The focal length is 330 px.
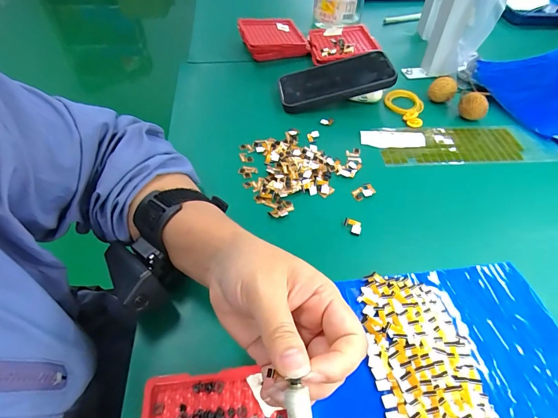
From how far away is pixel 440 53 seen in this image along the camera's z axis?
1.637ft

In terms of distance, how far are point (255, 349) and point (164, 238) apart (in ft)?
0.35

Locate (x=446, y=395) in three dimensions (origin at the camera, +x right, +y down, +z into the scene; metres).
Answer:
(0.120, 0.133, 0.235)

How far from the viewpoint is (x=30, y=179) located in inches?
9.11

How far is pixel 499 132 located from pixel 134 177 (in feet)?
1.50

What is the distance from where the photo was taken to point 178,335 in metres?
0.26

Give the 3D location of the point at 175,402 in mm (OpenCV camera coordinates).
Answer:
(-72, 134, 228)

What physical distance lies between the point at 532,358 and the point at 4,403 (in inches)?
14.26

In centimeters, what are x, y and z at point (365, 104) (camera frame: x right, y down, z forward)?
(12.6, -15.2, 47.7)

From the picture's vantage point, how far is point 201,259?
0.23 meters

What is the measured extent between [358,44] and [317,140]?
0.791ft

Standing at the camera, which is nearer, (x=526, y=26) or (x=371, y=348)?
(x=371, y=348)

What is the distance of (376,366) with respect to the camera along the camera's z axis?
247 mm

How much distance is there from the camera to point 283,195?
0.35 metres

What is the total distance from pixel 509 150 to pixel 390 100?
17.1 centimetres

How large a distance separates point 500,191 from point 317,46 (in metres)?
0.35

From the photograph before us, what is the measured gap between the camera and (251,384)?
23.6 cm

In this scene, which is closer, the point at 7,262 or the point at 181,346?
the point at 7,262

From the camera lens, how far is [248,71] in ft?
1.71

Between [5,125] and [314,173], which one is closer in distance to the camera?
[5,125]

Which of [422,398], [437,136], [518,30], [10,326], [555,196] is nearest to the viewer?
[10,326]

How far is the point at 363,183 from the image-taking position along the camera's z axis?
37.5 centimetres

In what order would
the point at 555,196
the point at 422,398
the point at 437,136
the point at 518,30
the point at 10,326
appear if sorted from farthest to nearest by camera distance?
1. the point at 518,30
2. the point at 437,136
3. the point at 555,196
4. the point at 422,398
5. the point at 10,326
